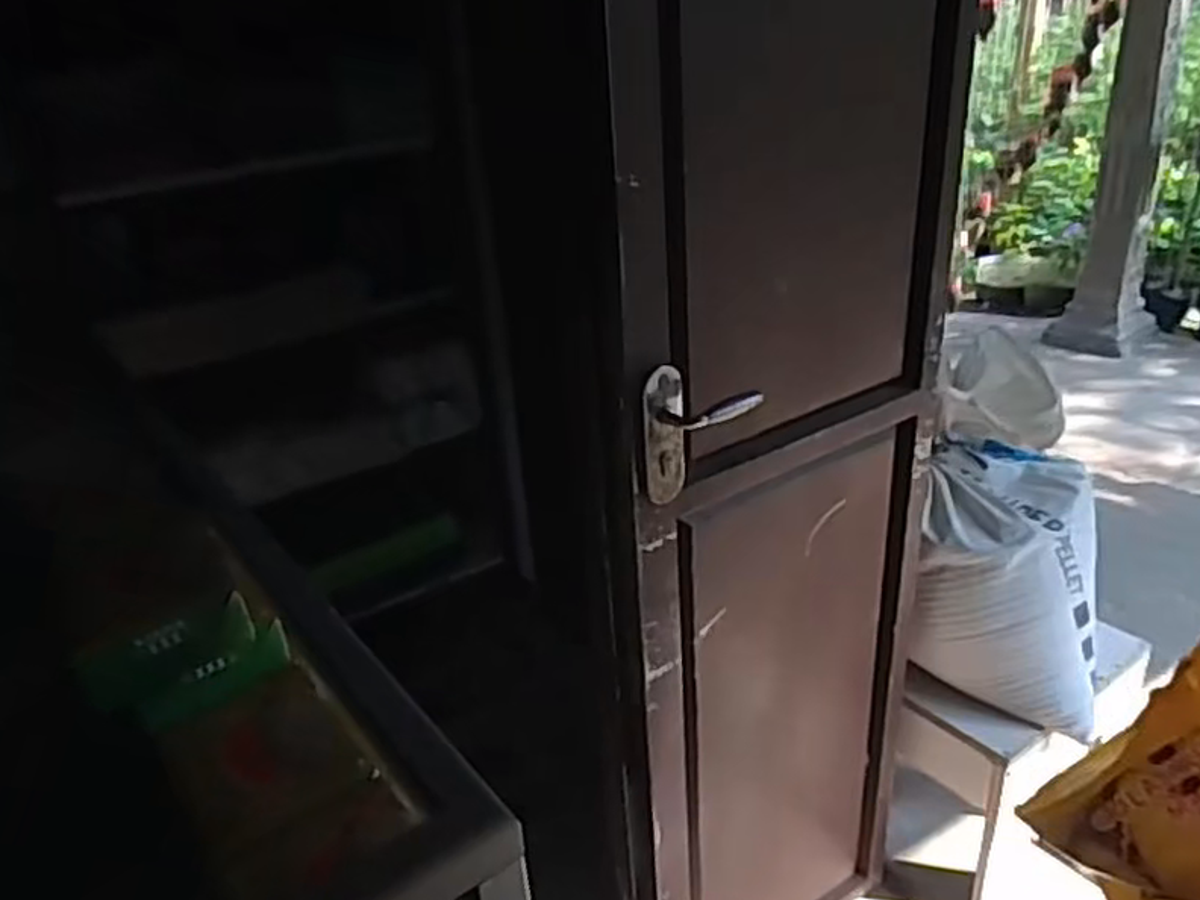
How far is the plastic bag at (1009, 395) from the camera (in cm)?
127.7
